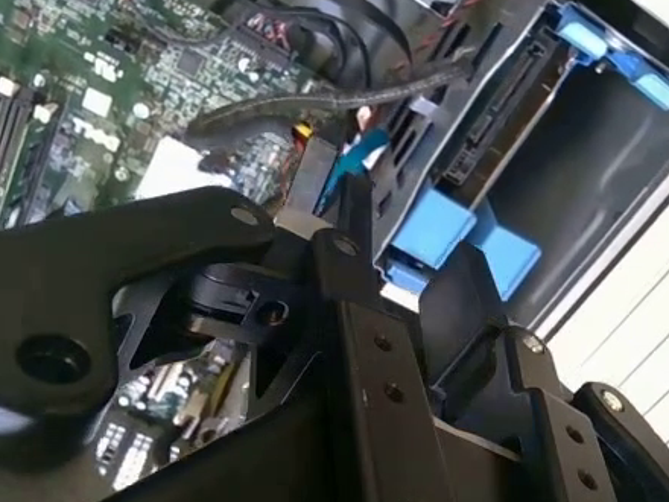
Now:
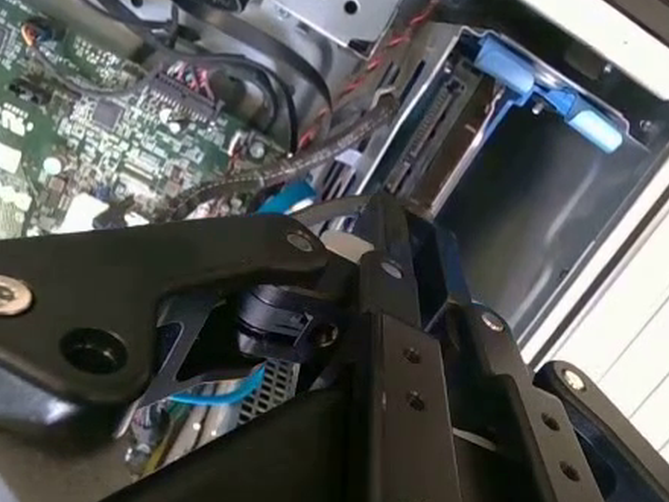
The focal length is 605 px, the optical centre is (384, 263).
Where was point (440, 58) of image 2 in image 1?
[525, 26]
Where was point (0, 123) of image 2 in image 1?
[94, 71]
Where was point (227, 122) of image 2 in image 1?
[299, 71]
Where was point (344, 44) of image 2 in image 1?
[426, 5]
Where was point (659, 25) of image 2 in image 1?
out of view
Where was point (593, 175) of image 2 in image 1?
[646, 129]
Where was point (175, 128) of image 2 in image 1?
[254, 77]
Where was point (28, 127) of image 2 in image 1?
[118, 74]
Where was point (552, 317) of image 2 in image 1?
[607, 251]
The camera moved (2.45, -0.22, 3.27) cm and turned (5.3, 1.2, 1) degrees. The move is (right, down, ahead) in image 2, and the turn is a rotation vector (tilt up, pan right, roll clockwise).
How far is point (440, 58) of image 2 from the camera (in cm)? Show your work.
Same point in image 1: (525, 26)
Lens distortion: small
Corrected for the turn = (525, 26) rotated by (-5.3, -1.2, -1) degrees = (504, 87)
Disparity in x = 504 − 440 = 64 px
Pixels from centre = 504 − 384 = 120 px
Depth = (focal length × move right − pixels from centre × move ahead) ÷ disparity = (605 × 2.45 − 120 × 3.27) ÷ 64 = (1482.25 − 392.4) ÷ 64 = 1089.85 ÷ 64 = 17.0 cm
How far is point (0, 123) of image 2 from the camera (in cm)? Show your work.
Same point in image 1: (94, 71)
Lens distortion: small
Corrected for the turn = (94, 71) rotated by (-5.3, -1.2, -1) degrees = (83, 134)
Disparity in x = 83 − 0 = 83 px
Pixels from centre = 83 − 384 = -301 px
Depth = (focal length × move right − pixels from centre × move ahead) ÷ disparity = (605 × 2.45 − (-301) × 3.27) ÷ 83 = (1482.25 − (-984.27)) ÷ 83 = 2466.52 ÷ 83 = 29.7 cm
